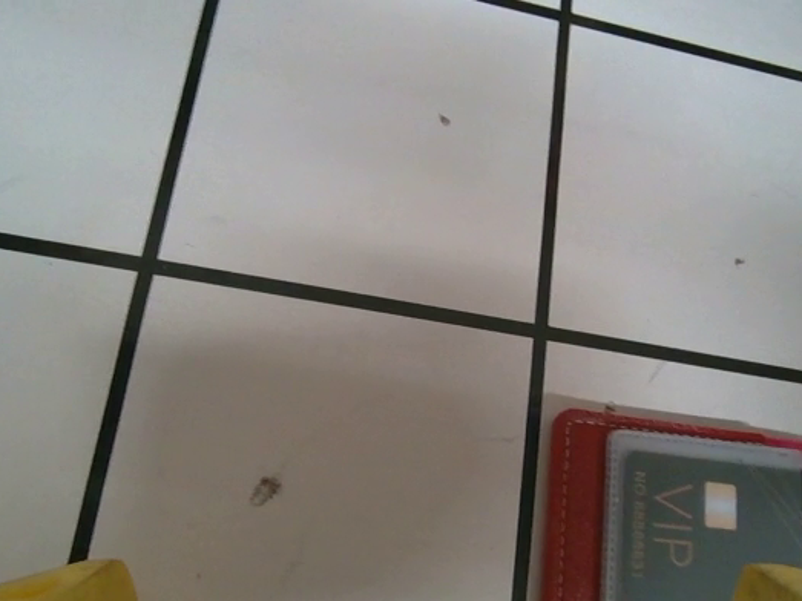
* **the black VIP credit card near (701, 520) forward offset from the fingertips along the gripper's axis:** 54 millimetres
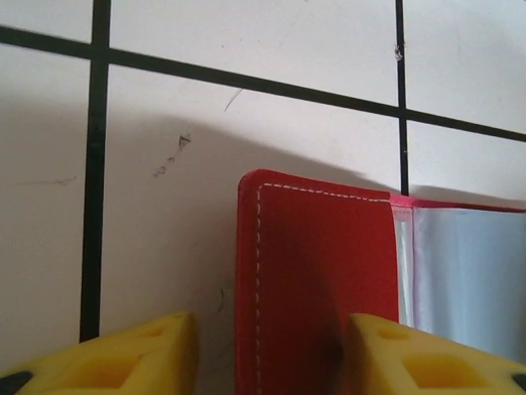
* **the red cover near (316, 240) forward offset from the fingertips along the gripper's axis:** 8 millimetres
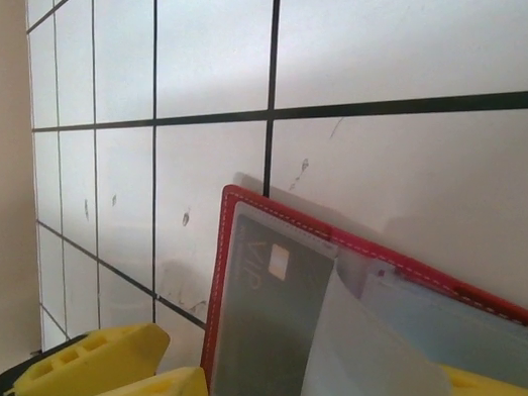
* **the thin credit card near (279, 270) forward offset from the fingertips along the gripper's axis:** 57 millimetres
